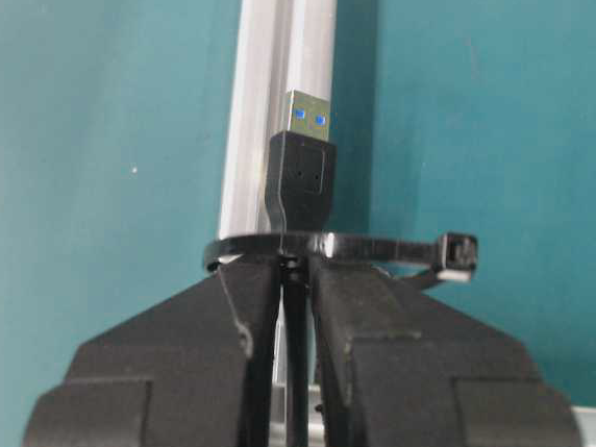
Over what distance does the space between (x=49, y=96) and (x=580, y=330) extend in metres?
0.19

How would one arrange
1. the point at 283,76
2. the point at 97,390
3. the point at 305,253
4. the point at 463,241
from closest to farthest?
the point at 97,390 → the point at 463,241 → the point at 305,253 → the point at 283,76

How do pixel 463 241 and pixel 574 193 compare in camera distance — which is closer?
pixel 463 241

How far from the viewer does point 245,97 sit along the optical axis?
0.668 feet

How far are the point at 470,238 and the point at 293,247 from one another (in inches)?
1.65

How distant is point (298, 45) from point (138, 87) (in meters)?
0.06

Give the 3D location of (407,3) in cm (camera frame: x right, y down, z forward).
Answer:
(4.0, -8.1, 25.2)

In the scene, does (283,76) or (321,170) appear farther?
(283,76)

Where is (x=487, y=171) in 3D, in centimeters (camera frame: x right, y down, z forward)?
(6.4, -1.8, 23.2)

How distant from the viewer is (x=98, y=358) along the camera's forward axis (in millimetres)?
77

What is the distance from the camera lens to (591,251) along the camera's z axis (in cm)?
22.6

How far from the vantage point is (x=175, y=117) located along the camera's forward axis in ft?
0.75

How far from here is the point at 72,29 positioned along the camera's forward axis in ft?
0.77

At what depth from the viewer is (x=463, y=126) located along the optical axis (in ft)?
0.78

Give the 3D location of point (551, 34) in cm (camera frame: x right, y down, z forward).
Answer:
(9.3, -6.9, 25.2)

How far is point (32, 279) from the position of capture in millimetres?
205

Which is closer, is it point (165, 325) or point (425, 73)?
point (165, 325)

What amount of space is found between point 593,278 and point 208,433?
7.40 inches

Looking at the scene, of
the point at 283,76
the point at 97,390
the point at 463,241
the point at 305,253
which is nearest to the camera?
the point at 97,390

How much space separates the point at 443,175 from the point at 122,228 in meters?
0.11

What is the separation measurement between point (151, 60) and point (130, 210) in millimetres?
55

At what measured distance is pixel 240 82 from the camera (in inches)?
8.09

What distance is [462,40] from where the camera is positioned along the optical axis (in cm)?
24.8
